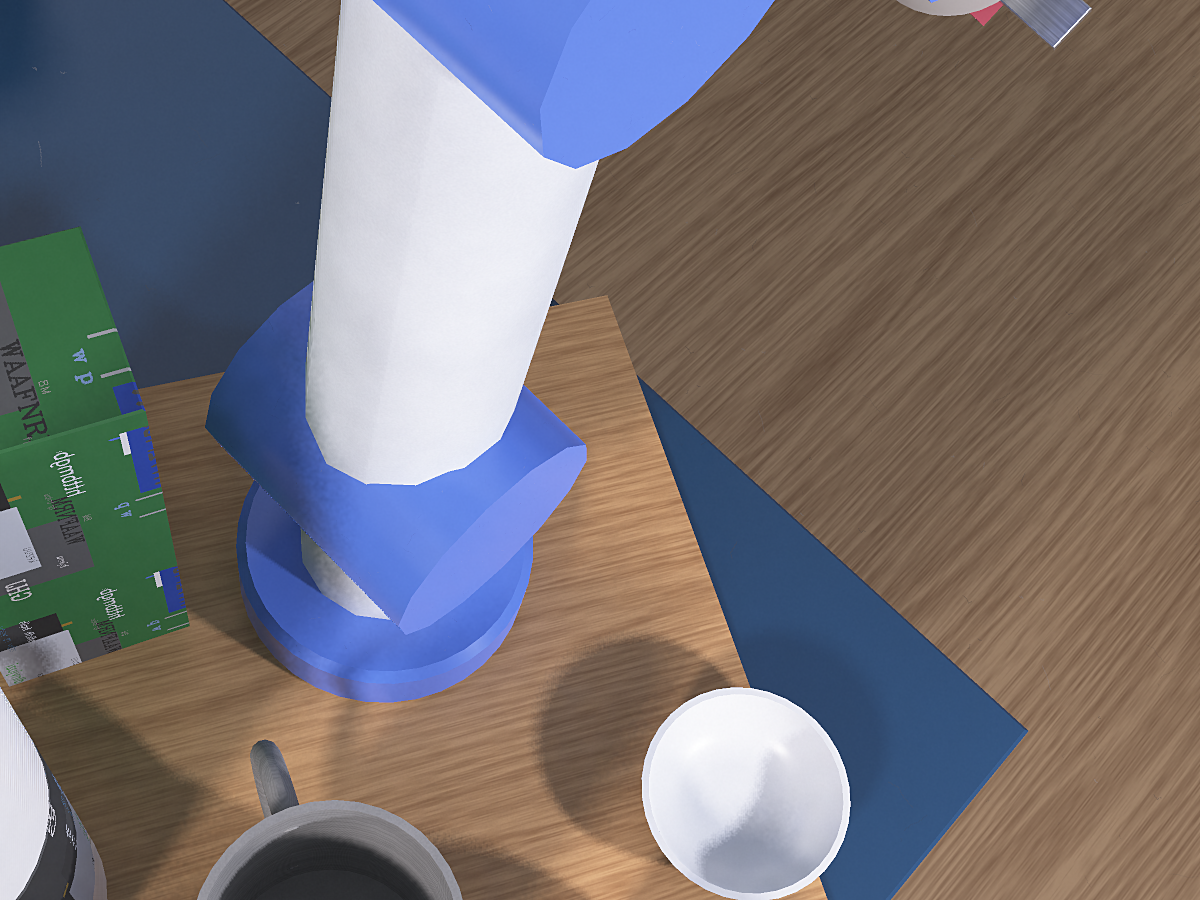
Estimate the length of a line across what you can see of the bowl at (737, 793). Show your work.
Actual size ≈ 8.7 cm
Opposite edges: (642, 793), (849, 793)
Size in the image = 849 - 642 = 207 px
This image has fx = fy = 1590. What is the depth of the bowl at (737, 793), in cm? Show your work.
Depth = focal length × actual size / size in the image = 1590 × 8.7 / 207 = 66.8 cm
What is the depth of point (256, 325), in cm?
73.4
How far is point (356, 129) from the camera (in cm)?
39.2
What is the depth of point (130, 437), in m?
0.495
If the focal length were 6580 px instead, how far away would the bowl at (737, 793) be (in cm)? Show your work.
Depth = focal length × actual size / size in the image = 6580 × 8.7 / 207 = 276.6 cm
